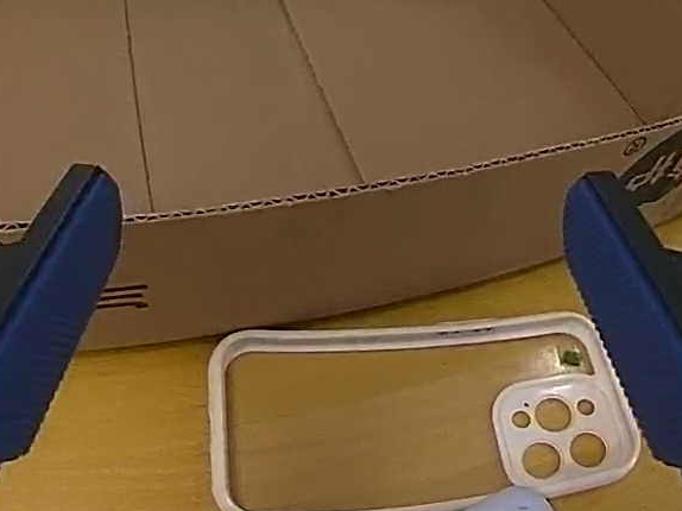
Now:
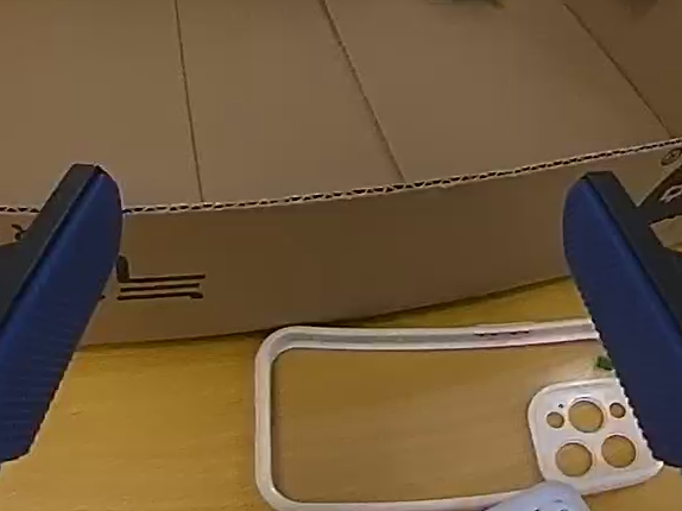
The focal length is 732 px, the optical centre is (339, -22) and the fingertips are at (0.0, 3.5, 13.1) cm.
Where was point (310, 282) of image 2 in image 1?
[263, 284]
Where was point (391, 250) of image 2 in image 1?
[342, 253]
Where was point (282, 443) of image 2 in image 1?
[238, 451]
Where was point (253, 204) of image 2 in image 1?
[211, 212]
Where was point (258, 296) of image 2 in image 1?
[208, 301]
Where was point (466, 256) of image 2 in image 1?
[422, 255]
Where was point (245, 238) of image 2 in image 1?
[197, 244]
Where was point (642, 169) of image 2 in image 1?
[608, 159]
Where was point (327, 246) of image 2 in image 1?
[280, 248]
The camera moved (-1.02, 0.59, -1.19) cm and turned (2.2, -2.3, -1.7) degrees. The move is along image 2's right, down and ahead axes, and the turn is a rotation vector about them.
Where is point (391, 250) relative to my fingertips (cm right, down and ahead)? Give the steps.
In image 1: (342, 253)
Lens distortion: significant, but it mostly cancels in the depth
Without the rotation = (342, 253) rotated by (-2.2, 2.3, 1.7) degrees = (363, 286)
Shift in y = 286 - 250 = 36 px
Pixels from centre = 286 - (-22) = 308 px
Depth = (focal length * move down - pixels from centre * move ahead) / shift = (732 * 0.59 - 308 * (-1.19)) / 36 = (431.88 - (-366.52)) / 36 = 798.4 / 36 = 22.2 cm
Right of the camera: about 1.7 cm
Down from the camera: about 8.7 cm
Offset = (right, down, depth) - fingertips = (1.7, 8.7, 22.2) - (0.0, 3.5, 13.1) = (1.7, 5.2, 9.1) cm
Between the fingers? no
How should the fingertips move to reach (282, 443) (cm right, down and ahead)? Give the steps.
In image 1: (238, 451)
Lens distortion: too large to triangulate
Estimated depth: about 20.9 cm
Right of the camera: about -1.9 cm
Down from the camera: about 15.6 cm
Offset = (right, down, depth) - fingertips = (-1.9, 15.6, 20.9) - (0.0, 3.5, 13.1) = (-1.9, 12.1, 7.8) cm
Between the fingers? no
